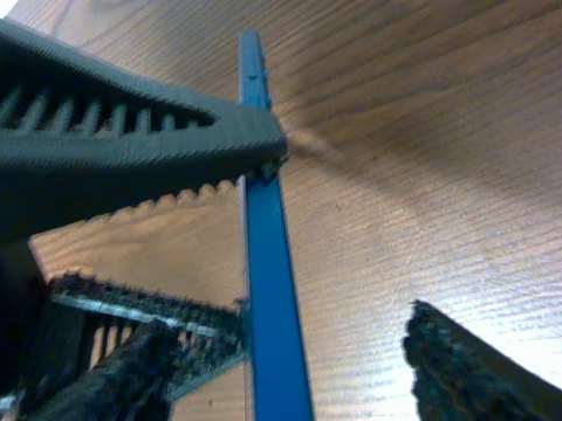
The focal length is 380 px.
pixel (x=235, y=306) observed depth - 11 in
pixel (x=198, y=176) vs pixel (x=165, y=218) nearer - pixel (x=198, y=176)
pixel (x=191, y=266) depth (from camera) - 12 in
pixel (x=200, y=298) ↔ pixel (x=146, y=350) distance - 9 in
3D dist pixel (x=198, y=176) to pixel (x=492, y=63) - 8 in
measured distance pixel (x=235, y=306) to pixel (x=165, y=218) - 4 in
